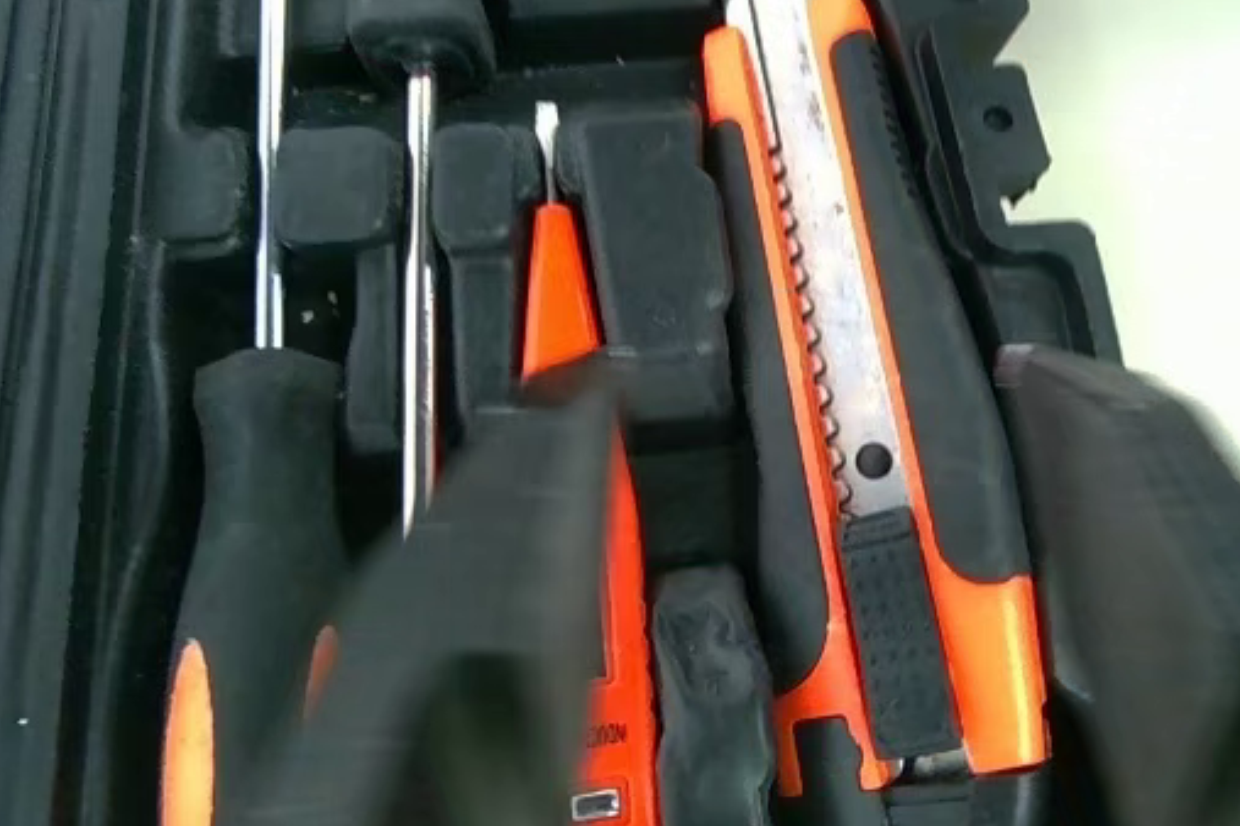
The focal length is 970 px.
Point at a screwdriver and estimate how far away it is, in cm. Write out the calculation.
Position in the image: (250, 643)
Edges: (195, 378), (336, 391)
Span in the image = √((336 - 195)² + (391 - 378)²) = 142 px
Actual span ≈ 1.9 cm
Depth = focal length · actual span / span in the image = 970 · 1.9 / 142 = 13.0 cm
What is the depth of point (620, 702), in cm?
12.6
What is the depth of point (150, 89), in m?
0.15
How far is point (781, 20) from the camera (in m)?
0.16
